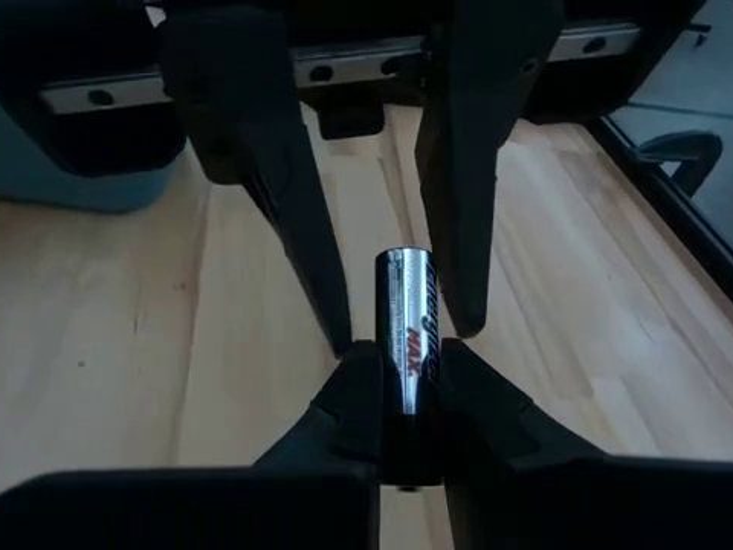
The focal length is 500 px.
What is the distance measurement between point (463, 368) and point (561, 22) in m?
0.086

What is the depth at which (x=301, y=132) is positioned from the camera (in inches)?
4.50

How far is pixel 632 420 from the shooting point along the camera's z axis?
286mm

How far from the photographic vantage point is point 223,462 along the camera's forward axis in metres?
0.225

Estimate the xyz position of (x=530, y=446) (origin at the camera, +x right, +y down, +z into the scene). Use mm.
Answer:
(20, 21, 62)

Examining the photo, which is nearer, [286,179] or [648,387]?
[286,179]

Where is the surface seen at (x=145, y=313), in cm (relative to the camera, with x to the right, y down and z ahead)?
(-12.3, 2.2, 27.3)

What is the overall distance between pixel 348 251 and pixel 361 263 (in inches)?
0.53

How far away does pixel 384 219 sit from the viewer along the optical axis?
37.4 cm

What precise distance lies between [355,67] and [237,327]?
0.183 metres

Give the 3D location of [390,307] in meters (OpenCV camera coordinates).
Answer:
(0.005, 0.007, 0.108)

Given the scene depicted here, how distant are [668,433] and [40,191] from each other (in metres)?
0.401

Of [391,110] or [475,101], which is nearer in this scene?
[475,101]

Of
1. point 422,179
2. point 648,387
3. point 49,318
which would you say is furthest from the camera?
point 648,387

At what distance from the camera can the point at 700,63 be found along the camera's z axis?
3.516m

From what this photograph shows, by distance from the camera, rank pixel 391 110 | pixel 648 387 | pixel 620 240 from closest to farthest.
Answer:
pixel 648 387 → pixel 620 240 → pixel 391 110

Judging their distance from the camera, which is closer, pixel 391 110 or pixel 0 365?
pixel 0 365

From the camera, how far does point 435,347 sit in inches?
4.13

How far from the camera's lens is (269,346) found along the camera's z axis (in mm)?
274

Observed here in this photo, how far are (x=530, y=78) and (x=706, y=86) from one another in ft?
12.836

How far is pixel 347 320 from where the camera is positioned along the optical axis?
0.108 m

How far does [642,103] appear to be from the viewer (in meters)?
2.830

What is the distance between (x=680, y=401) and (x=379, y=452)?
30.9 centimetres
